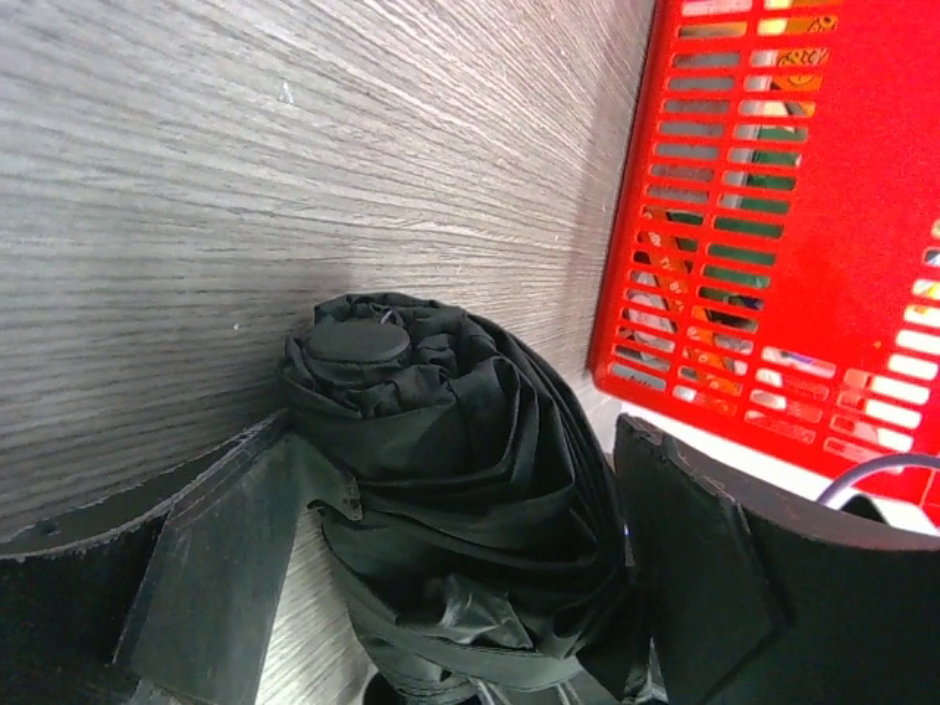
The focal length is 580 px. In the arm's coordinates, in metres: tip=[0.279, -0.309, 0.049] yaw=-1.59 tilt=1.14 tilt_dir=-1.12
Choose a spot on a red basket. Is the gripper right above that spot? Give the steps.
Red basket: pixel (793, 221)
Where the gripper would land: (334, 391)
Gap right in the image ≈ 0.305 m
Gap up in the image ≈ 0.001 m
Image right, in the arm's axes = (cos(yaw), sin(yaw)) = (cos(-1.59), sin(-1.59)) = (-0.019, -1.000)
Image up, in the arm's axes = (-sin(yaw), cos(yaw)) = (1.000, -0.019)
Move = gap right * image right + gap up * image up = 0.305 * (-0.019, -1.000) + 0.001 * (1.000, -0.019) = (-0.005, -0.305) m
Goal = tip + move = (0.279, -0.309) + (-0.005, -0.305) = (0.274, -0.614) m
Distance to move = sqrt((-0.005)^2 + (-0.305)^2) = 0.305 m
Lined up (within 0.02 m)? 0.305 >= 0.02, so no
